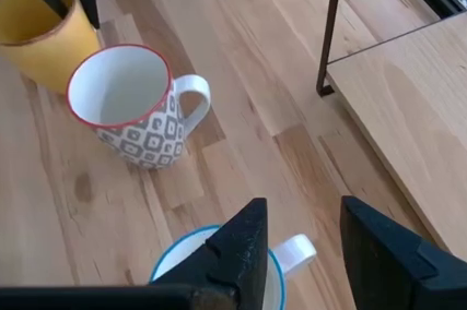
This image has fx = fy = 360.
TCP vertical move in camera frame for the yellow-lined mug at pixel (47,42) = Up.
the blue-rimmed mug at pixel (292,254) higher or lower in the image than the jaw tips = Lower.
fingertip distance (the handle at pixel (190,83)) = 8.5 inches.
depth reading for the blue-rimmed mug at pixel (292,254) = 9.3 inches.
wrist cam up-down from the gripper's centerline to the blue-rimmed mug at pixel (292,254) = Down 3.6 inches.
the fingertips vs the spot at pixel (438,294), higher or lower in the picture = Higher.
